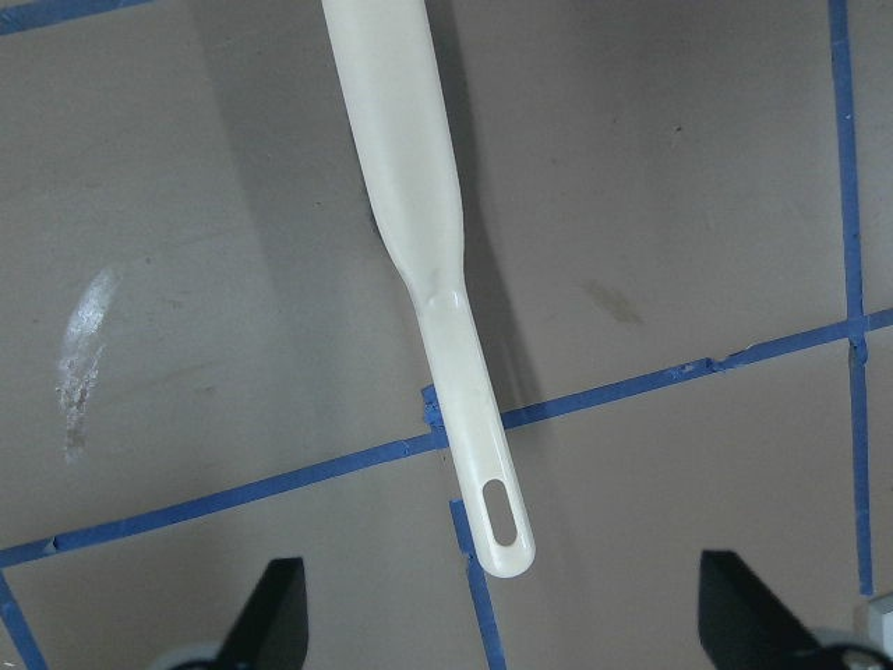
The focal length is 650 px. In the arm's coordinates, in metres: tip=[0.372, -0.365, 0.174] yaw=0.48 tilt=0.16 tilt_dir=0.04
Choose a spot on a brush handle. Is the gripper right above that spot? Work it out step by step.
Brush handle: pixel (383, 48)
Spot straight below the gripper: (422, 385)
Error right in the image ~ -0.015 m
Error up in the image ~ 0.150 m
Image right, in the arm's axes = (cos(yaw), sin(yaw)) = (cos(0.48), sin(0.48)) = (0.887, 0.462)
Image up, in the arm's axes = (-sin(yaw), cos(yaw)) = (-0.462, 0.887)
Move = error right * image right + error up * image up = -0.015 * (0.887, 0.462) + 0.150 * (-0.462, 0.887) = (-0.083, 0.126) m
New position = tip + move = (0.372, -0.365) + (-0.083, 0.126) = (0.289, -0.239) m
Length of the move = sqrt((-0.083)**2 + 0.126**2) = 0.151 m
Lined up (within 0.02 m)? 0.151 >= 0.02, so no
